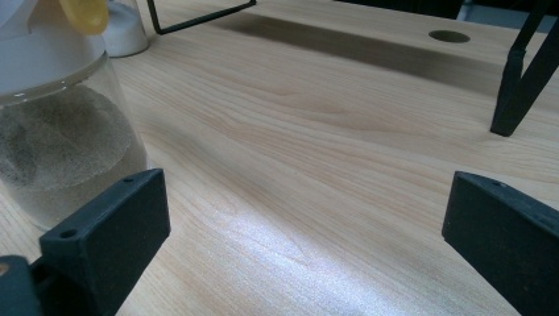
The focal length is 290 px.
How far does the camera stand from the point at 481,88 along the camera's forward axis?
0.369m

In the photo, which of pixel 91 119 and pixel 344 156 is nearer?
pixel 91 119

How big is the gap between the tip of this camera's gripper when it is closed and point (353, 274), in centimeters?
10.7

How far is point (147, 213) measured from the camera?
0.082m

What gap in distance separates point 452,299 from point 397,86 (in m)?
0.276

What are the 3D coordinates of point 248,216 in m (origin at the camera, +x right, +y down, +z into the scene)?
(-0.023, 0.045, 0.219)

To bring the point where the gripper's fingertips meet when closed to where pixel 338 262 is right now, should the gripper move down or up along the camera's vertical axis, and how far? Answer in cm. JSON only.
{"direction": "down", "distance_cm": 6.3}

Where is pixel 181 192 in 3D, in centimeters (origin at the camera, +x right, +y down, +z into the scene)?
(-8.1, 2.9, 23.7)

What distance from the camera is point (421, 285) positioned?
0.585 feet

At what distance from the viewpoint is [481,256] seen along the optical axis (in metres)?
0.081

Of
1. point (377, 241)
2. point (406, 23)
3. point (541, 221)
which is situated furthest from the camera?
point (406, 23)

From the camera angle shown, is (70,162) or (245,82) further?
(245,82)

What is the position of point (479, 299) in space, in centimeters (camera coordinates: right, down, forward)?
(12.1, 8.6, 17.2)

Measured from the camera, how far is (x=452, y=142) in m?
0.284

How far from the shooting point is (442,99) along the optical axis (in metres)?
0.349

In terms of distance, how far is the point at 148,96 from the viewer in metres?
0.358

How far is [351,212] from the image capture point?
22.2 centimetres

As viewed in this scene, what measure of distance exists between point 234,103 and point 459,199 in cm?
29.0

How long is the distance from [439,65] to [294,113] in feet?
0.852

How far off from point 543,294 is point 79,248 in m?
0.102

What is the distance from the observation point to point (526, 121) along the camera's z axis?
1.021ft

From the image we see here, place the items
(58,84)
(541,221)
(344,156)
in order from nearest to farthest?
(541,221), (58,84), (344,156)

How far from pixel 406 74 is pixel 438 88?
50mm

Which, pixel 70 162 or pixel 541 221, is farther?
pixel 70 162

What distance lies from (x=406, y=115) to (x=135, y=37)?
42.0 centimetres

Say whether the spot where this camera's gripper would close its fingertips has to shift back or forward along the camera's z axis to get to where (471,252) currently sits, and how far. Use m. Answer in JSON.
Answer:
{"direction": "back", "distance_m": 0.028}

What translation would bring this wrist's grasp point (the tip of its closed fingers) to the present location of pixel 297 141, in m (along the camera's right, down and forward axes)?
(0.009, -0.023, 0.177)
